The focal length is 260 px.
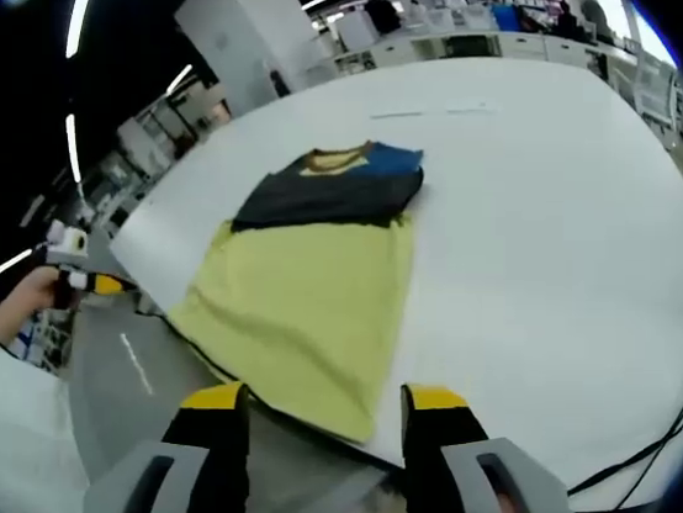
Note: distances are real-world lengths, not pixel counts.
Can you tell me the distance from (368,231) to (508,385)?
8.64 inches

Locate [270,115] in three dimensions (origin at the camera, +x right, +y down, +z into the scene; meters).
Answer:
(-0.317, -0.664, 1.064)

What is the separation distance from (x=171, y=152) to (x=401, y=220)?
6821 millimetres

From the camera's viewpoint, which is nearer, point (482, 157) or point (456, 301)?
point (456, 301)

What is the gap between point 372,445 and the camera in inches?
6.38

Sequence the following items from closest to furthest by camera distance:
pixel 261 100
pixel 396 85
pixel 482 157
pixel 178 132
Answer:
pixel 482 157
pixel 396 85
pixel 261 100
pixel 178 132

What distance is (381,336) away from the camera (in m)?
0.220

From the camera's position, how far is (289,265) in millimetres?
324

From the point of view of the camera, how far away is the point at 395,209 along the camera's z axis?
295mm

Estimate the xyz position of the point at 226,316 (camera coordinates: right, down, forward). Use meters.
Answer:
(-0.150, 0.077, 0.312)

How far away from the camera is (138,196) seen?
470.7 centimetres

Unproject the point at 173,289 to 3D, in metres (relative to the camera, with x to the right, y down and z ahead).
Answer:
(-0.324, 0.060, 0.429)

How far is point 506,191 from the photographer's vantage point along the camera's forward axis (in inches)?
10.51

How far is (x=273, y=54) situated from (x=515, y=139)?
2.889 meters

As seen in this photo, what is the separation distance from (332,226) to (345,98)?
64.8cm

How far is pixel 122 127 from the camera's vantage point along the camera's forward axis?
3.949 m

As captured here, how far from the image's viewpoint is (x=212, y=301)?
337 mm

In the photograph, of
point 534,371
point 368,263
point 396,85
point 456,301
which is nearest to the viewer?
point 534,371

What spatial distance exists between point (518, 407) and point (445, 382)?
0.065 m

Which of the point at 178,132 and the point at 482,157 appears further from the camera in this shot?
the point at 178,132

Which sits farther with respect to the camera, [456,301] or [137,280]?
[137,280]

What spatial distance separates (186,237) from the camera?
55.2 centimetres

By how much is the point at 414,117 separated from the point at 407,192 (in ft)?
0.922
